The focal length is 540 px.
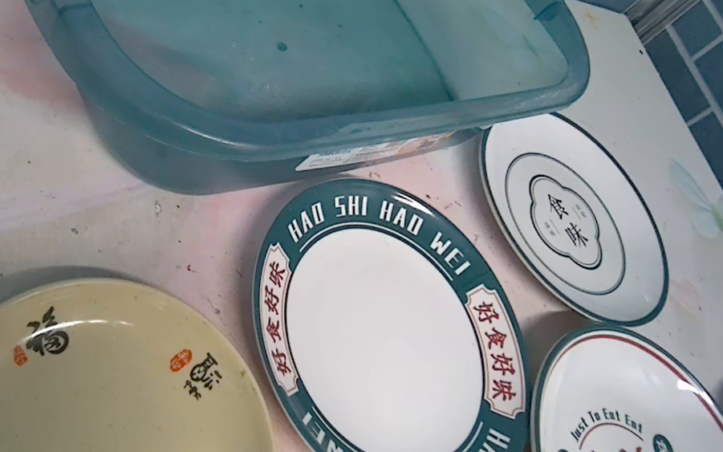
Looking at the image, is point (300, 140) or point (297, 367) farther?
point (297, 367)

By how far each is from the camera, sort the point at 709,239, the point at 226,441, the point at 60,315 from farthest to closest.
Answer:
1. the point at 709,239
2. the point at 226,441
3. the point at 60,315

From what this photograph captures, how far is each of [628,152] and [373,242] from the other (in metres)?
0.356

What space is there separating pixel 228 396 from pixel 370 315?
106 millimetres

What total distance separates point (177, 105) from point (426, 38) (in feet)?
1.071

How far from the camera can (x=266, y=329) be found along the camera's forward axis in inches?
10.54

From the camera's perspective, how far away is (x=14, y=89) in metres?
0.259

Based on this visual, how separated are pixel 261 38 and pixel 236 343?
0.685 feet

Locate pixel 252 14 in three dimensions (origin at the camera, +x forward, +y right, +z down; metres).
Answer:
(0.383, -0.080, -0.140)

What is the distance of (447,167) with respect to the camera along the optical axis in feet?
1.428

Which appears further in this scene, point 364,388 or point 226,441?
point 364,388

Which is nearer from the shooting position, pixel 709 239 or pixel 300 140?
pixel 300 140

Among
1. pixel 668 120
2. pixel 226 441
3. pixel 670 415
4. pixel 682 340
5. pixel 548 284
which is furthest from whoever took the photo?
pixel 668 120

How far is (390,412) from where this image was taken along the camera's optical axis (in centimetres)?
30.3

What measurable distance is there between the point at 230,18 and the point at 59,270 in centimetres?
21.3

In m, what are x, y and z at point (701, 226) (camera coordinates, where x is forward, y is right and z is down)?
(0.612, 0.311, 0.004)

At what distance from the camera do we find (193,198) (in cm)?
29.4

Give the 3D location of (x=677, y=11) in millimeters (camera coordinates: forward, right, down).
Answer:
(790, 366, -241)

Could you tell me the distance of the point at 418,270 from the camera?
36.1 centimetres

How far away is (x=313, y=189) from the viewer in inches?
12.80

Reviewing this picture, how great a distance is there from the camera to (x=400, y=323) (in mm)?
335

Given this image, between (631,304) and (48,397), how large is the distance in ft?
1.375

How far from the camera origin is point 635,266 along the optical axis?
0.495m
